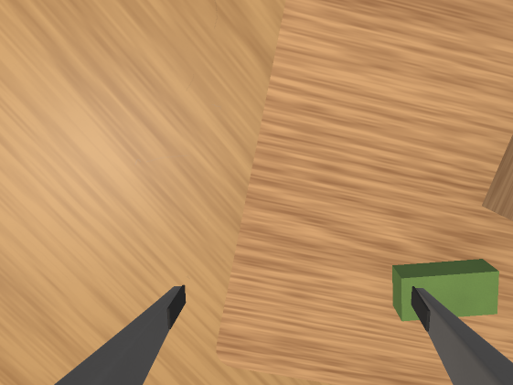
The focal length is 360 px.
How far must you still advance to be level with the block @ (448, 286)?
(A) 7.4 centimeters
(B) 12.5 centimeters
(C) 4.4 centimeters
A

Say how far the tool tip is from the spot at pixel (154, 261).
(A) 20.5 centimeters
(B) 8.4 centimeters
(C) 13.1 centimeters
C

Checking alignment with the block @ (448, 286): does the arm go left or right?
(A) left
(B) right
B

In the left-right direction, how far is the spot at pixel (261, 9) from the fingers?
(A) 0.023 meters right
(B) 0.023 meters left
B

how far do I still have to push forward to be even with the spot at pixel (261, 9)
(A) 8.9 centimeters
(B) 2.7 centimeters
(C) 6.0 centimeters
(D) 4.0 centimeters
A

